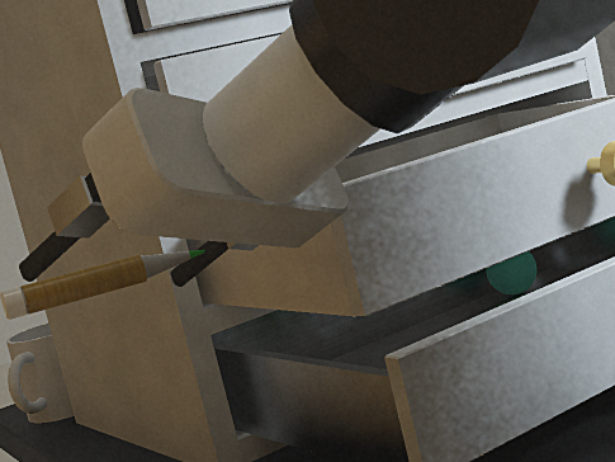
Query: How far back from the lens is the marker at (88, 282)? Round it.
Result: 54cm.
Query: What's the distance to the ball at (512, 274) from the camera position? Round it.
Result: 91cm.
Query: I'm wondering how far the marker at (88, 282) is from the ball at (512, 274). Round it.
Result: 47cm.
